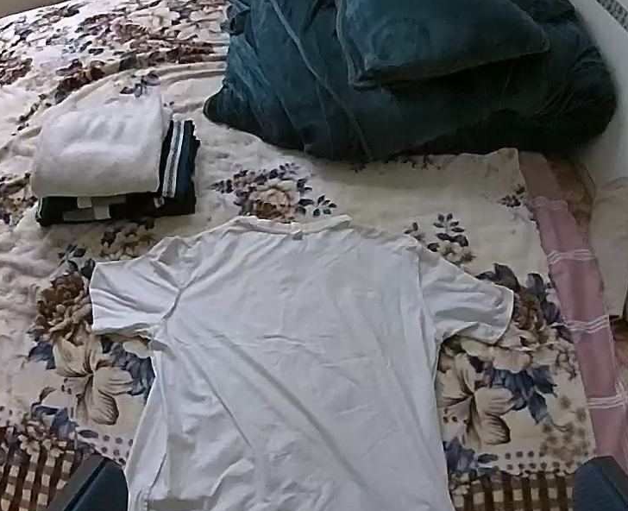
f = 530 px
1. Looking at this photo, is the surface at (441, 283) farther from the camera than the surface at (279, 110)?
No.
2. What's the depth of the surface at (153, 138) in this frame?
95.2 cm.
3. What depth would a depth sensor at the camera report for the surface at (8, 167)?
107.4 cm.
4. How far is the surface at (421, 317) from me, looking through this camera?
82.0 cm.
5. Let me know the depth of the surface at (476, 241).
93.5 cm.
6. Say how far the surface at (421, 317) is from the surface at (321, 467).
28.9 cm.
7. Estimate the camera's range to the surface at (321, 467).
65.9 cm.
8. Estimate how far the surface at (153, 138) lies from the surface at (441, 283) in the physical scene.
57.8 cm.
